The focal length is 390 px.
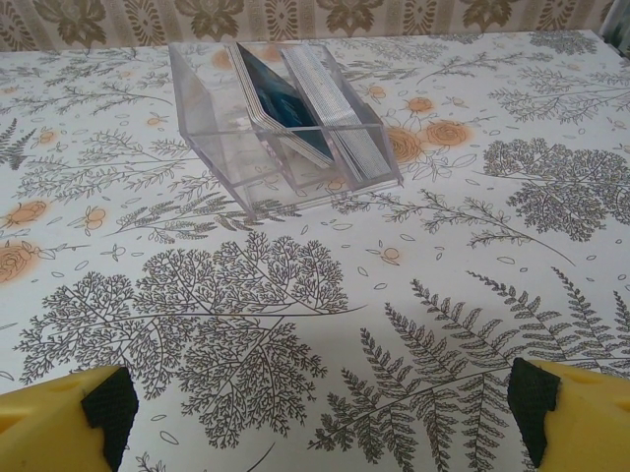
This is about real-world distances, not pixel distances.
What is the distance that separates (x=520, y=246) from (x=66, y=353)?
23.0 centimetres

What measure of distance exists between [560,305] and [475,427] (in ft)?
0.246

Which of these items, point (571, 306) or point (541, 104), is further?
point (541, 104)

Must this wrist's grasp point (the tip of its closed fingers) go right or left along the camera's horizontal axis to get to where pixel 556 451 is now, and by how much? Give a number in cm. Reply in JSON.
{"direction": "right", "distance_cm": 4.8}

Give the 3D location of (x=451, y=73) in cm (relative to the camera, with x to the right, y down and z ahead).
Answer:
(11.2, -13.7, 32.2)

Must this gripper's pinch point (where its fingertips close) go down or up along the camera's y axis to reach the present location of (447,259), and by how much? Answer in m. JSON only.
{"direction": "up", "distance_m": 0.023}

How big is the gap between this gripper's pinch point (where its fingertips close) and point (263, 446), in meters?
0.074

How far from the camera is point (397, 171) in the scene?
0.232 meters

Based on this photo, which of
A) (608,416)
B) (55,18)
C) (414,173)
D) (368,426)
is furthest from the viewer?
(55,18)

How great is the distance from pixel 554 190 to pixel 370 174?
0.112 meters

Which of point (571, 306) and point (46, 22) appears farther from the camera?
point (46, 22)

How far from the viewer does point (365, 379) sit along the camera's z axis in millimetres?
162

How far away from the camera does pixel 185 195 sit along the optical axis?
23.8 centimetres

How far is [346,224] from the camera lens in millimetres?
218

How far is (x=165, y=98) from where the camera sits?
0.312 metres

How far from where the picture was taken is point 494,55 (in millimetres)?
339

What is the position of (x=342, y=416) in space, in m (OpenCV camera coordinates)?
(0.010, 0.072, 0.153)

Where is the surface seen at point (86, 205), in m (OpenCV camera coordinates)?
(-0.143, -0.019, 0.235)

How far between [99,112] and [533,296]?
327mm

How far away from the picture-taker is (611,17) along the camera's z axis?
0.383m

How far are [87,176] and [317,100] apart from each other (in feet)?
0.541

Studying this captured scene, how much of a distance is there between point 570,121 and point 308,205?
0.202 metres

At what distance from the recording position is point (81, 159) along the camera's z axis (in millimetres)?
265

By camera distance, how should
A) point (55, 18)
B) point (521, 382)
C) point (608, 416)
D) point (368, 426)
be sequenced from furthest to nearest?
point (55, 18)
point (368, 426)
point (521, 382)
point (608, 416)

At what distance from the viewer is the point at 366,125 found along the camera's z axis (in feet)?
0.647

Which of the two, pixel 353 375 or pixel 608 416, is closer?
pixel 608 416

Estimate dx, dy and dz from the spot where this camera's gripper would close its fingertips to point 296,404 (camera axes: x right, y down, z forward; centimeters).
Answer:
(-1.0, 3.3, 6.3)
